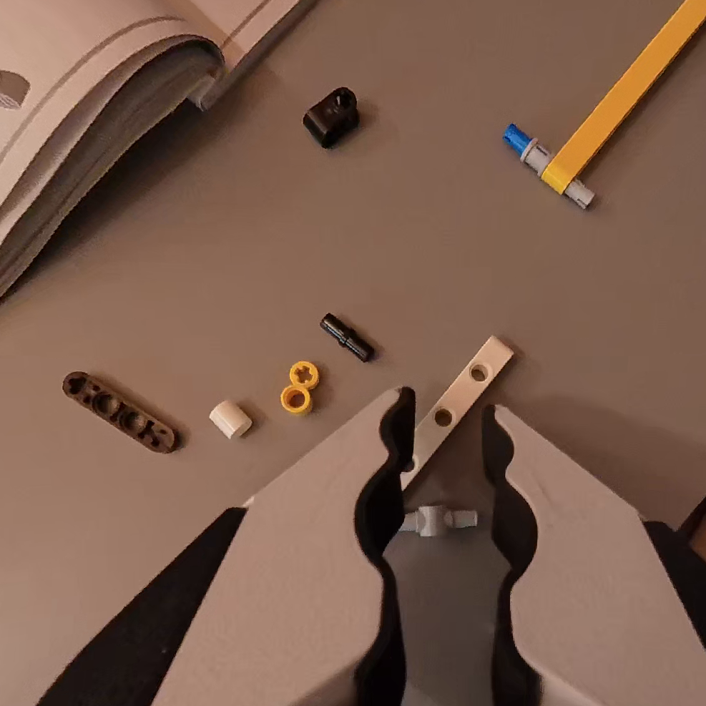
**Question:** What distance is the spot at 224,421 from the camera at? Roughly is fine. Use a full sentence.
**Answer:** The distance between the camera and the spot at 224,421 comes out to 16 centimeters.

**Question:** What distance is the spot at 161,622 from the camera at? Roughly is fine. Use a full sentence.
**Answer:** The distance between the camera and the spot at 161,622 comes out to 8 centimeters.

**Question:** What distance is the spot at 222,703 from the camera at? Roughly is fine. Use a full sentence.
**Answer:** The distance between the camera and the spot at 222,703 comes out to 6 centimeters.

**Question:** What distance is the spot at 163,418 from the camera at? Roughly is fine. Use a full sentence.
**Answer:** The distance between the camera and the spot at 163,418 comes out to 16 centimeters.

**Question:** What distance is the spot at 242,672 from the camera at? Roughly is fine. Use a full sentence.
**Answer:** The distance between the camera and the spot at 242,672 comes out to 7 centimeters.

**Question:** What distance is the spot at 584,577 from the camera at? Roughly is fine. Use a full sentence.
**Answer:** The distance between the camera and the spot at 584,577 comes out to 7 centimeters.

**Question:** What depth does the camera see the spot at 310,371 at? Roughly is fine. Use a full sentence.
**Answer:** The photo places the spot at 310,371 at a depth of 16 centimeters.

